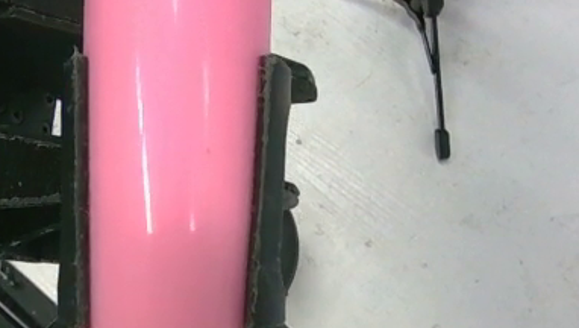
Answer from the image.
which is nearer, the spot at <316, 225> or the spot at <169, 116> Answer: The spot at <169, 116>.
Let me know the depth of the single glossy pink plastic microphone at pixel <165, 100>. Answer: Roughly 10 centimetres.
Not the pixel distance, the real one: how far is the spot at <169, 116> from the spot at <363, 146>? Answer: Roughly 43 centimetres.
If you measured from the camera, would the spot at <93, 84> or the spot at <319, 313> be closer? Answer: The spot at <93, 84>.
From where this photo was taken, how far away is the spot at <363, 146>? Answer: Roughly 52 centimetres.
